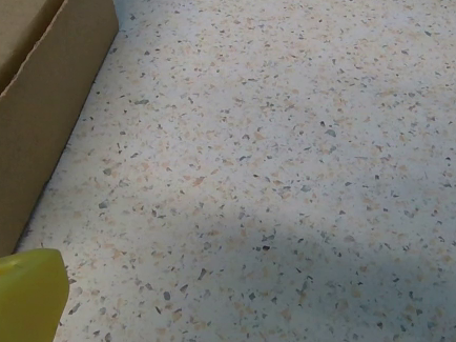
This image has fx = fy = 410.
The box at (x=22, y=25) lies roughly 152 millimeters from the fingertips.
